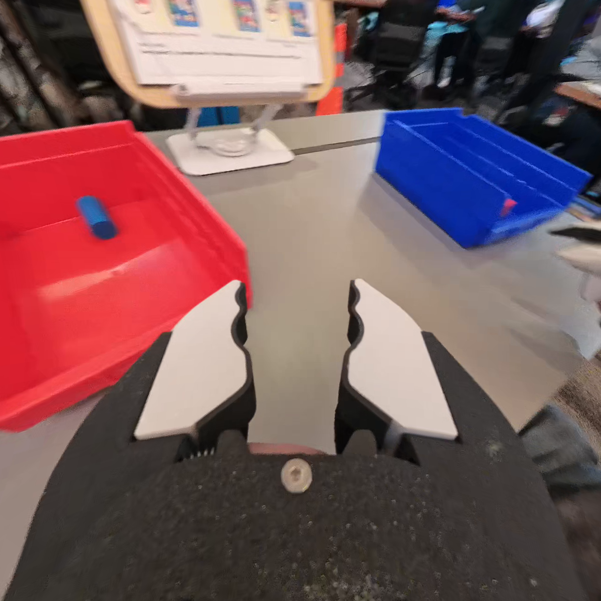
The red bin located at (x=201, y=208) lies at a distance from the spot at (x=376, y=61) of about 300 centimetres.
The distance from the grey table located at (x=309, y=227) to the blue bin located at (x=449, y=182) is 23 centimetres.
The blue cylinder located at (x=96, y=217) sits 32 centimetres from the camera.
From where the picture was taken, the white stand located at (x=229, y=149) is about 50 centimetres away.
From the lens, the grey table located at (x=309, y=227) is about 41 centimetres away.
